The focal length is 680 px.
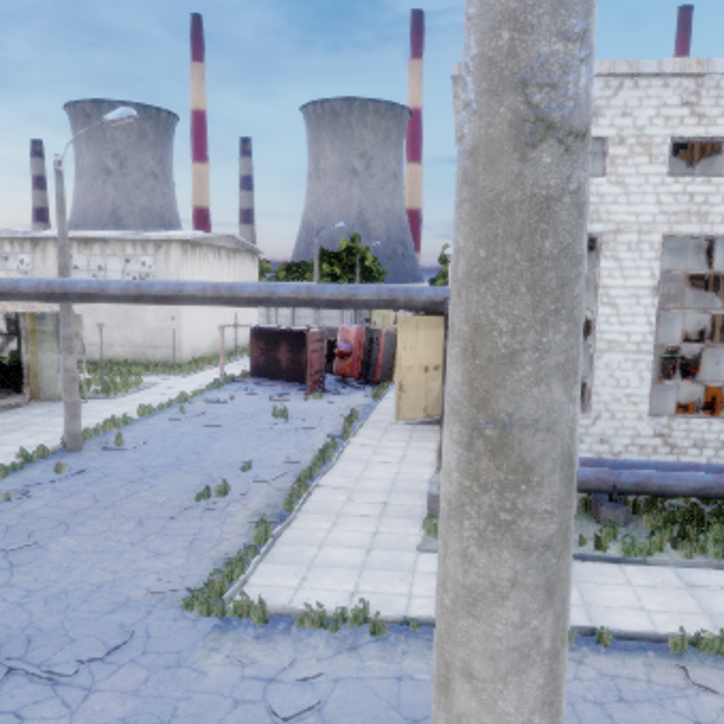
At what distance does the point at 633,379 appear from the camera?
1910 cm

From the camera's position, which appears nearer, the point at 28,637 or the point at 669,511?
the point at 28,637

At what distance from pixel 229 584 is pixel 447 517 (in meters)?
11.3

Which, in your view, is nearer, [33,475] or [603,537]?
[603,537]

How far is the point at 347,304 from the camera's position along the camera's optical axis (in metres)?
15.7

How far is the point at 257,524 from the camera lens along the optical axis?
14861mm

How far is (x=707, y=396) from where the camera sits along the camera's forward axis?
76.0 ft

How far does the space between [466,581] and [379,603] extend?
10.3 meters

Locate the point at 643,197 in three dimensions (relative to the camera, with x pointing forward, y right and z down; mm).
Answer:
(18588, 7752, -4457)

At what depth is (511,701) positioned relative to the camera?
5.83 feet

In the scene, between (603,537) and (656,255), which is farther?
(656,255)

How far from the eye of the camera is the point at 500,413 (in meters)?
1.72

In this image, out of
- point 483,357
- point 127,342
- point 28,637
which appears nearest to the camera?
point 483,357

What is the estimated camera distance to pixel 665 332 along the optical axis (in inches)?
2190

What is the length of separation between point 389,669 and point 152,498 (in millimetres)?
9609

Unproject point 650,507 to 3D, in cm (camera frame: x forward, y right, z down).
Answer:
(1537, 670, 339)

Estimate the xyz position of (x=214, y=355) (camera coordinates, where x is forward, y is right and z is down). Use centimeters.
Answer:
(4935, -1037, -33)

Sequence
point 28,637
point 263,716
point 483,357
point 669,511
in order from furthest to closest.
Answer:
point 669,511, point 28,637, point 263,716, point 483,357

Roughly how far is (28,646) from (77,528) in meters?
5.18

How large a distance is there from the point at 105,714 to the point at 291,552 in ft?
18.3

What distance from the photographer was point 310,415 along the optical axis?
28458 mm

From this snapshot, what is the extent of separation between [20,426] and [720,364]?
3153 cm

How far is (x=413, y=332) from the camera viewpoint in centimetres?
2515
